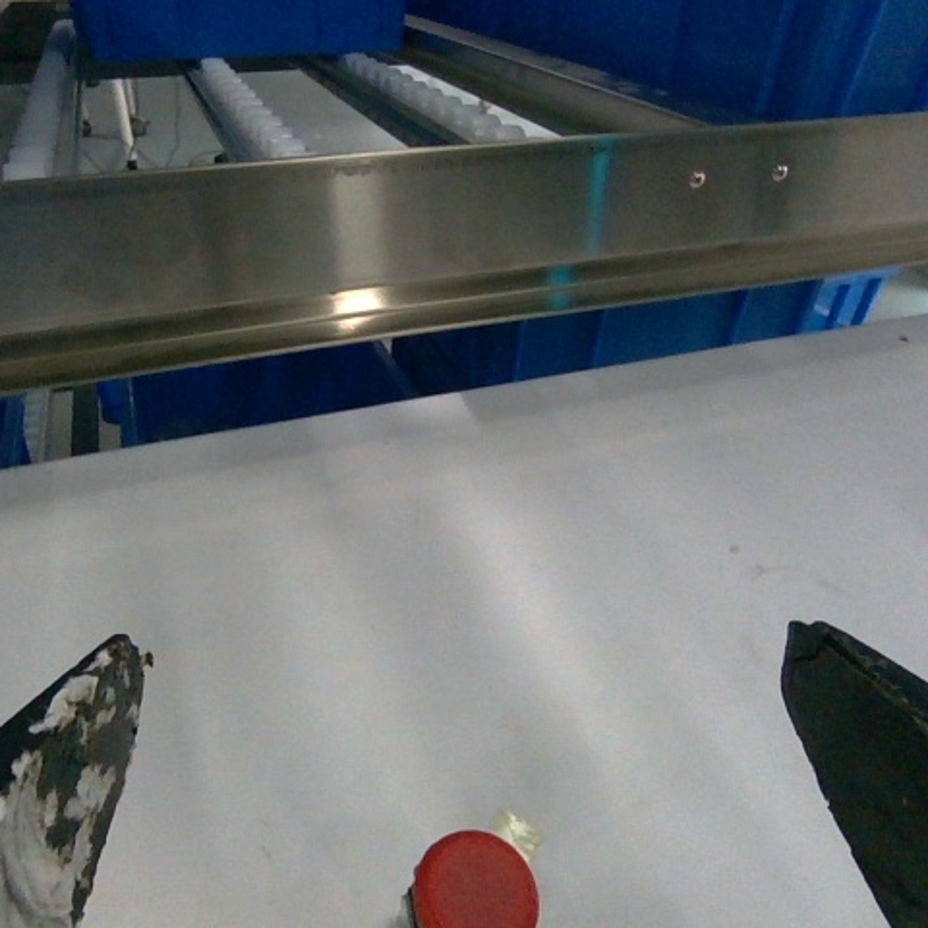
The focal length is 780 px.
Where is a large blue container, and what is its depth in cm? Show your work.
Location: (124, 29)
Opposite edges: (80, 30), (401, 30)
Span in pixels = 401 - 80 = 321 px
Physical span ~ 32.2 cm
Distance from the camera = focal length * physical span / span in pixels = 780 * 32.2 / 321 = 78.2 cm
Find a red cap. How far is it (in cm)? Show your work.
Location: (472, 880)
Opposite edges: (416, 879), (532, 879)
Span in pixels = 532 - 416 = 116 px
Physical span ~ 3.5 cm
Distance from the camera = focal length * physical span / span in pixels = 780 * 3.5 / 116 = 23.5 cm
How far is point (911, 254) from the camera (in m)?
0.527
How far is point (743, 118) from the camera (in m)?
0.476
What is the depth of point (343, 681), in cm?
36.5
